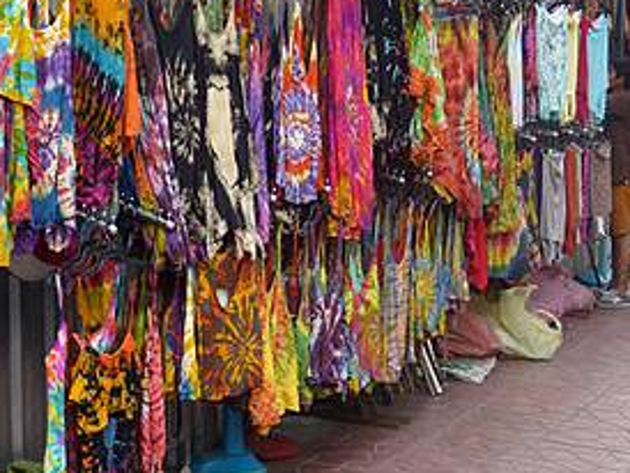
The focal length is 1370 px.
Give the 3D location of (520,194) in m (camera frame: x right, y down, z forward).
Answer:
(1.20, -0.25, 8.14)

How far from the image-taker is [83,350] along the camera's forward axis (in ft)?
15.2

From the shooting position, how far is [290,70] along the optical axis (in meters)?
5.46

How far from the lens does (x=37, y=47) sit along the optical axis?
4102 mm

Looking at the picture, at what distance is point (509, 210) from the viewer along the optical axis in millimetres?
7872

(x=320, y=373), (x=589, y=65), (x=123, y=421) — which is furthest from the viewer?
(x=589, y=65)

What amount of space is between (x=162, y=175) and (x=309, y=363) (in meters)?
1.55

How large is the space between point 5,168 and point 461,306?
459 cm

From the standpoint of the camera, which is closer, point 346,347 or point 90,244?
point 90,244

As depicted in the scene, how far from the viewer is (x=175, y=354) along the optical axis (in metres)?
5.16

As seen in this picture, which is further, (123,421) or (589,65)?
(589,65)

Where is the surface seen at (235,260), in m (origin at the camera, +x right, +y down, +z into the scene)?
(-0.31, 0.09, 5.27)

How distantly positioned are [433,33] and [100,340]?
2.71m

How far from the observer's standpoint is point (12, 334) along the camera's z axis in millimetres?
5292

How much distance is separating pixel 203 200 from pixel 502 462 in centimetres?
223

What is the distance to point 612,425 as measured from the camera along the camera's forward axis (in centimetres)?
712

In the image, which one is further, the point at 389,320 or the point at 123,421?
the point at 389,320

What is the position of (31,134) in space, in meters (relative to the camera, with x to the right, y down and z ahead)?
(-0.87, -0.31, 4.13)

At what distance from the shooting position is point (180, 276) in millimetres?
5146

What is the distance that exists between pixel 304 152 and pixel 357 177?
0.48 m

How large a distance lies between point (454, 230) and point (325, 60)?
6.32 ft

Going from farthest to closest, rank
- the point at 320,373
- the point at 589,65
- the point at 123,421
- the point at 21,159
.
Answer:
the point at 589,65 > the point at 320,373 > the point at 123,421 > the point at 21,159

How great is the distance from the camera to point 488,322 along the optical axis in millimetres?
8730
